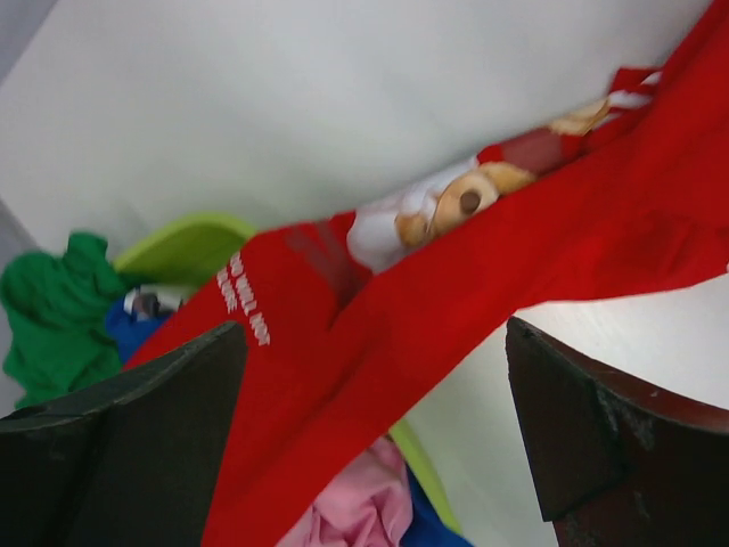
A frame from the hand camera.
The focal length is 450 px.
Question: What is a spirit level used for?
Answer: A spirit level is used to check whether a surface is perfectly horizontal or vertical.

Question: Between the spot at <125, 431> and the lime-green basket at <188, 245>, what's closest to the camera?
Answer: The spot at <125, 431>.

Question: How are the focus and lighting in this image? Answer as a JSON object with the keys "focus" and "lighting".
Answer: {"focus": "somewhat blurry", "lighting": "moderate, with a darker area at the gripper"}

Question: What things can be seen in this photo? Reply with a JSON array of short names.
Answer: ["red cloth with printed pattern", "green cloth", "pink cloth", "blue cloth", "lime-green container", "white surface", "dark gripper fingers"]

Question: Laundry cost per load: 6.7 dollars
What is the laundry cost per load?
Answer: 6.7 dollars

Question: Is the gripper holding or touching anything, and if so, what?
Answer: Possibly the red cloth; contact isn't clear

